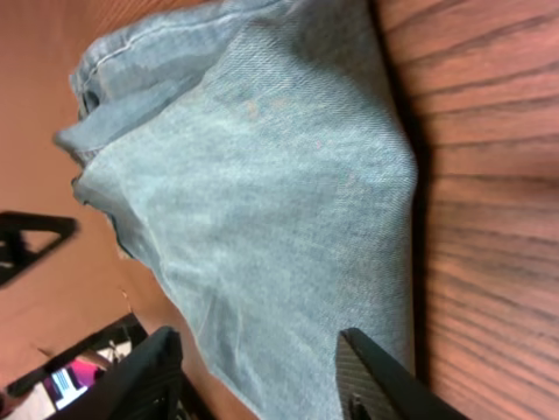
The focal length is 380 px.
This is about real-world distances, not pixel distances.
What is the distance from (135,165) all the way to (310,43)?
21.1 cm

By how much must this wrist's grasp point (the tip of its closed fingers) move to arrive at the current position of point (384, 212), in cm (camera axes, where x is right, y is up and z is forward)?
(3.9, 3.3, 2.9)

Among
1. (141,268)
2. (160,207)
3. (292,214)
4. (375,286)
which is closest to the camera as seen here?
(375,286)

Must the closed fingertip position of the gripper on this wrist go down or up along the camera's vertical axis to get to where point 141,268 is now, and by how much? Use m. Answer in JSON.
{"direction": "down", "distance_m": 0.064}

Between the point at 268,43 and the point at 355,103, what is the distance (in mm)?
34

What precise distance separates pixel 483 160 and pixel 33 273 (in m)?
1.023

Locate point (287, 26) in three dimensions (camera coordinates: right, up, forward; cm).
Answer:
(0.2, 5.8, 11.9)

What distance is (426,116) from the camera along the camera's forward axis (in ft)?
0.371

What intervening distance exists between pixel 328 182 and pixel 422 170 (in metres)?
0.034

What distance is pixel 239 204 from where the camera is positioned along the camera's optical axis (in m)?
0.201

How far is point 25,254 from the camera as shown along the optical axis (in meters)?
0.348

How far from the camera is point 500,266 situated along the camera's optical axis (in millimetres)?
111

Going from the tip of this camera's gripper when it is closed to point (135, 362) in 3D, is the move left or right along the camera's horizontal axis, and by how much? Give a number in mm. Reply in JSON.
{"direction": "left", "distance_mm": 22}

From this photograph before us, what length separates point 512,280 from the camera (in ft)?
0.359

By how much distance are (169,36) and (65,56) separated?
1.426 ft

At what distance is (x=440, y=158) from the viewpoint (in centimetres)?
11.4

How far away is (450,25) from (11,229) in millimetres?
388

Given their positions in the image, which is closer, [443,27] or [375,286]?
[443,27]

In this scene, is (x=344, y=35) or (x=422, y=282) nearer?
(x=344, y=35)

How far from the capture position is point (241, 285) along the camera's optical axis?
0.221 meters

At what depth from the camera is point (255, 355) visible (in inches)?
8.22

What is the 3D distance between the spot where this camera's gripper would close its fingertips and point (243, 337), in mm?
135

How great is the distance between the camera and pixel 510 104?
0.309 feet

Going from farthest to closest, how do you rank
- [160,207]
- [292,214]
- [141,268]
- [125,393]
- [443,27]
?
[141,268] > [160,207] > [292,214] > [443,27] > [125,393]

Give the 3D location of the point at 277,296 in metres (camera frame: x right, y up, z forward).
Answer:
(-0.001, -0.043, 0.187)

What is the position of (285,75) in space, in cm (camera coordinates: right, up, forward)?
(0.2, 4.4, 12.3)

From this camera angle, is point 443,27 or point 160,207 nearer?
point 443,27
